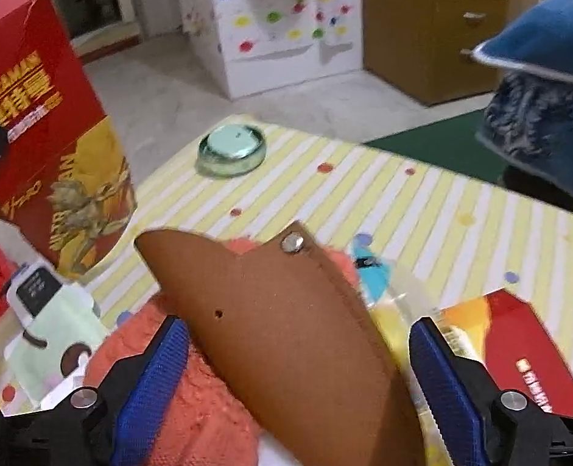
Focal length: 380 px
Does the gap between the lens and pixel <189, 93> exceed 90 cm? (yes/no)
yes
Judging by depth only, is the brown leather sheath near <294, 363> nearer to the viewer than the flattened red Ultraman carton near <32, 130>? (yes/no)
yes
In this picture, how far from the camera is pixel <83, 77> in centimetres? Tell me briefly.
About 16.1 cm.
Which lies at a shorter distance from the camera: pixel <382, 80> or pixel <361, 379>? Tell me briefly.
Pixel <361, 379> is closer to the camera.
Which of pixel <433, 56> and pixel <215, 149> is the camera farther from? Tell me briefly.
Pixel <433, 56> is deeper.
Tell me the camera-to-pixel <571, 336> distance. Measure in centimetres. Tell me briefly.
I'd say 20.1 cm.
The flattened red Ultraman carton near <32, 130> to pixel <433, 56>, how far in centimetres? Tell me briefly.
They're about 129.1 cm apart.
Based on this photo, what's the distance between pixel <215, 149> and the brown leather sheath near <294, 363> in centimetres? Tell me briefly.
Roughly 28.2 cm in a straight line.
